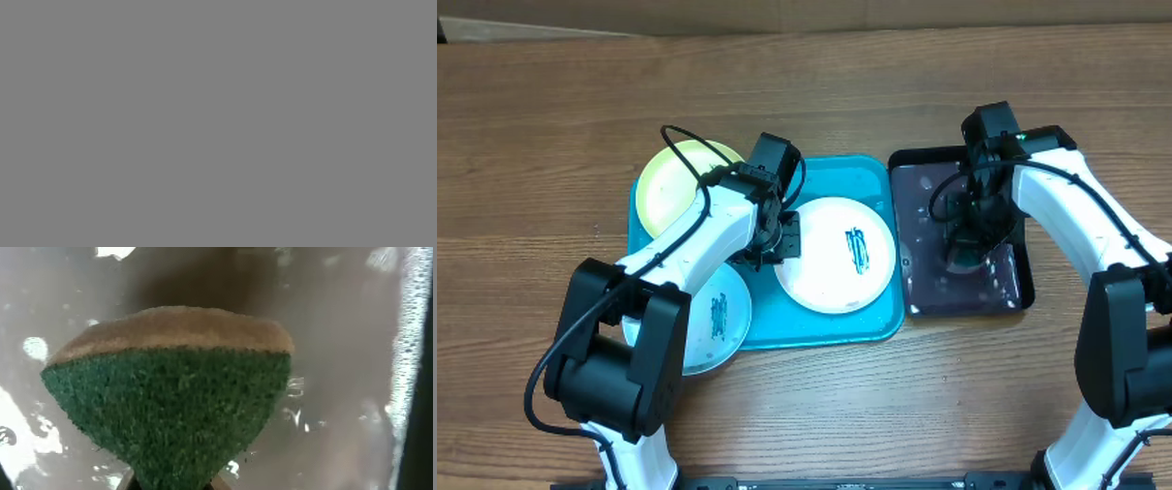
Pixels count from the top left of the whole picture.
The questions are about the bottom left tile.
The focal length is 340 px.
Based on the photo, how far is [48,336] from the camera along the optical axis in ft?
0.384

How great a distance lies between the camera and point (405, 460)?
5.81 inches

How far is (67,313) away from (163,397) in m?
0.068

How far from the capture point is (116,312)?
11.4cm

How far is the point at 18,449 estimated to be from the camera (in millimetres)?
139

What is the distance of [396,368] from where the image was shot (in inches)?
5.18

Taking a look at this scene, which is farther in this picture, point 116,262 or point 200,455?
point 116,262

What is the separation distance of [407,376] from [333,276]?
4.9 centimetres

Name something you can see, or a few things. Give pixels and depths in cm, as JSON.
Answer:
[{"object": "green sponge", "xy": [167, 399], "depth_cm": 6.7}]

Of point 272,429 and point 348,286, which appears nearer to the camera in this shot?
point 348,286

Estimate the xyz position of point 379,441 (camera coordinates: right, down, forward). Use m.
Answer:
(0.065, 0.029, 0.146)

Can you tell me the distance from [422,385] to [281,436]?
0.053 metres

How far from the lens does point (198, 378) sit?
2.66 inches

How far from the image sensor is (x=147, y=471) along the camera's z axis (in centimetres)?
7.1

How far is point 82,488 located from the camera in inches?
5.98

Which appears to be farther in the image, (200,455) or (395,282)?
(395,282)

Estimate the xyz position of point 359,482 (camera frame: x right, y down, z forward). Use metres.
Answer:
(0.061, 0.049, 0.156)

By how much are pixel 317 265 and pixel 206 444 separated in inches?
2.88
